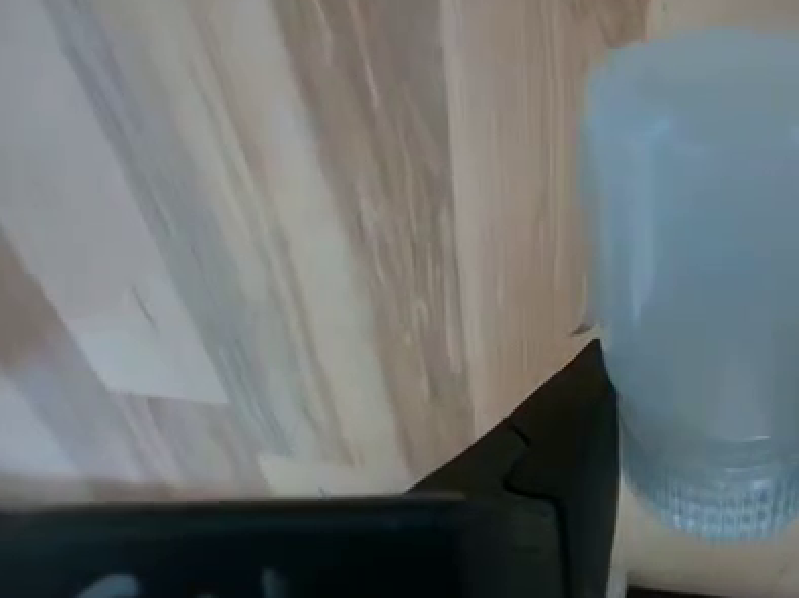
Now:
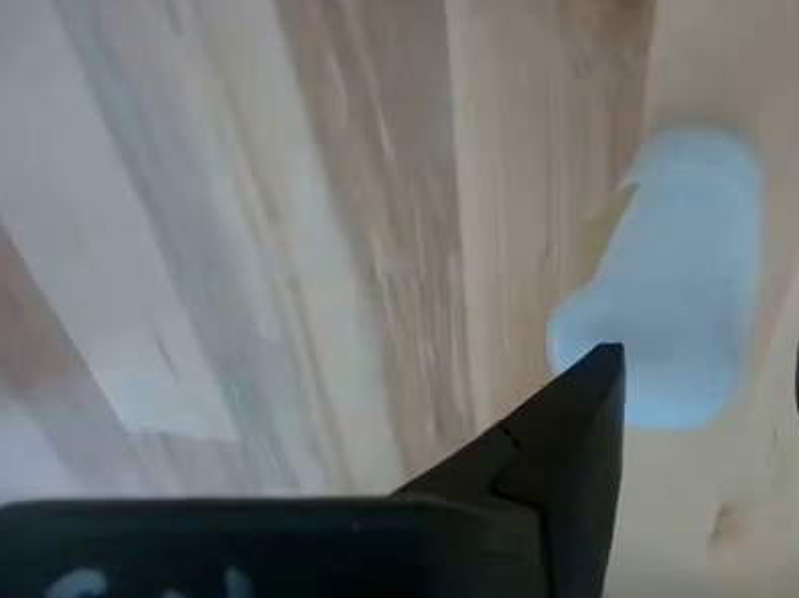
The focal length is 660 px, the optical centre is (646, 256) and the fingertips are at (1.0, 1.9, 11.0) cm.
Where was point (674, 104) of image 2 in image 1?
[675, 48]
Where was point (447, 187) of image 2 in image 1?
[438, 139]
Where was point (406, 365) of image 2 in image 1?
[398, 324]
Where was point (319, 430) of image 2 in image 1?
[310, 392]
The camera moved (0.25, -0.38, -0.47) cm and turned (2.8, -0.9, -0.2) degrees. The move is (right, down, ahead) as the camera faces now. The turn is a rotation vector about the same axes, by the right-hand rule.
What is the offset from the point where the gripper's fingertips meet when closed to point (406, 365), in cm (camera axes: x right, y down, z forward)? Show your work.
Same point in image 1: (398, 324)
Lens distortion: small
Without the rotation = (398, 324) rotated by (-2.8, 0.9, 0.2) degrees = (408, 355)
Shift in y = 355 - 365 = -10 px
Pixels from centre = 355 - 256 = 99 px
Depth = (focal length × move down - pixels from centre × move ahead) / shift = (660 × (-0.38) - 99 × (-0.47)) / (-10) = (-250.8 - (-46.53)) / (-10) = -204.27 / (-10) = 20.4 cm
Right of the camera = (x - centre x) × depth / focal length = (406 - 646) × 20.4 / 660 = -7.4 cm
Down from the camera = (y - centre y) × depth / focal length = (365 - 256) × 20.4 / 660 = 3.4 cm
Offset = (right, down, depth) - fingertips = (-7.4, 3.4, 20.4) - (1.0, 1.9, 11.0) = (-8.4, 1.5, 9.4) cm
Is that point where the fingertips would close? no
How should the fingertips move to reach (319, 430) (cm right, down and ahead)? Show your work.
Same point in image 1: (310, 392)
Lens distortion: small
Without the rotation = (310, 392) rotated by (-2.8, 0.9, 0.2) degrees = (319, 424)
Shift in y = 424 - 430 = -6 px, too small to triangulate
Depth ≈ 23.4 cm
Right of the camera = (x - centre x) × depth / focal length = (319 - 646) × 23.4 / 660 = -11.6 cm
Down from the camera = (y - centre y) × depth / focal length = (430 - 256) × 23.4 / 660 = 6.2 cm
Offset = (right, down, depth) - fingertips = (-11.6, 6.2, 23.4) - (1.0, 1.9, 11.0) = (-12.6, 4.3, 12.4) cm
Is that point where the fingertips would close? no
